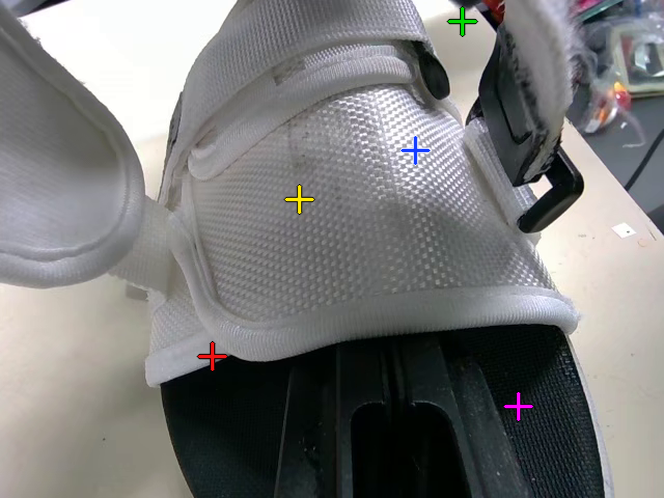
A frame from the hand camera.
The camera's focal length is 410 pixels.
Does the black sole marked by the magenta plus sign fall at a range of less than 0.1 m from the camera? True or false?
True

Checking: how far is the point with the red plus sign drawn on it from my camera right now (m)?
0.083

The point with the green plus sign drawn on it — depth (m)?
0.244

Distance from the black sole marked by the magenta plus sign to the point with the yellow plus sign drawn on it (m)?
0.060

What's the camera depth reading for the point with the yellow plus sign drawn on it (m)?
0.079

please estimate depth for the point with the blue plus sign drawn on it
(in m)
0.081

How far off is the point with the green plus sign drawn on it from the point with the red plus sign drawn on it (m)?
0.249

